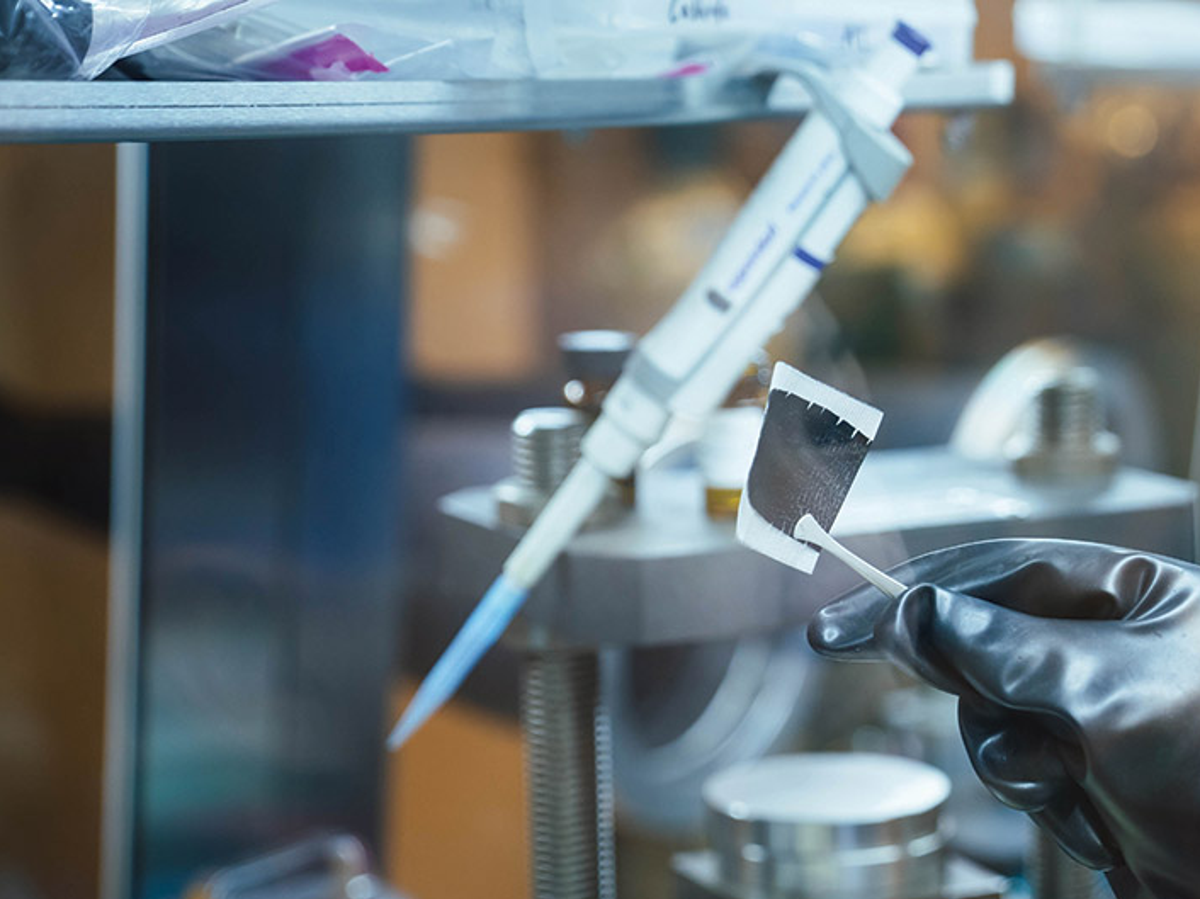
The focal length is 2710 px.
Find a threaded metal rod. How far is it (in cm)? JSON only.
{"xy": [561, 811], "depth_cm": 93.6}
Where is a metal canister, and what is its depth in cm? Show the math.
Pixel: (826, 830)
Opposite edges: (707, 830), (942, 830)
Span in pixels = 942 - 707 = 235 px
True span ~ 8.3 cm
Depth = focal length * true span / span in pixels = 2710 * 8.3 / 235 = 95.7 cm
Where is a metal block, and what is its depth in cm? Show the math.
Pixel: (762, 599)
Opposite edges: (437, 585), (1190, 493)
Span in pixels = sqrt((1190 - 437)**2 + (585 - 493)**2) = 759 px
True span ~ 25.7 cm
Depth = focal length * true span / span in pixels = 2710 * 25.7 / 759 = 91.8 cm
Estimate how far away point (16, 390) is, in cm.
128.6
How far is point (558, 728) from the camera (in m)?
0.930
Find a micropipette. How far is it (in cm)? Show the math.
Pixel: (713, 323)
Opposite edges: (395, 745), (922, 41)
Span in pixels = sqrt((922 - 395)**2 + (745 - 41)**2) = 879 px
True span ~ 28.8 cm
Depth = focal length * true span / span in pixels = 2710 * 28.8 / 879 = 88.8 cm
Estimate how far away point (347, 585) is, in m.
1.331
